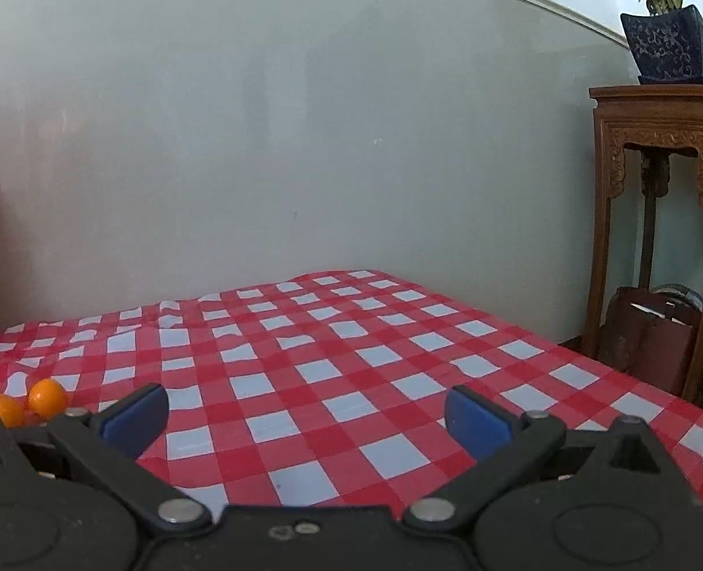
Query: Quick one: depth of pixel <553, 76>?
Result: 78.4 centimetres
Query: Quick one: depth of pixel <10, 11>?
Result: 36.0 centimetres
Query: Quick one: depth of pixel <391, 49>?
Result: 61.8 centimetres
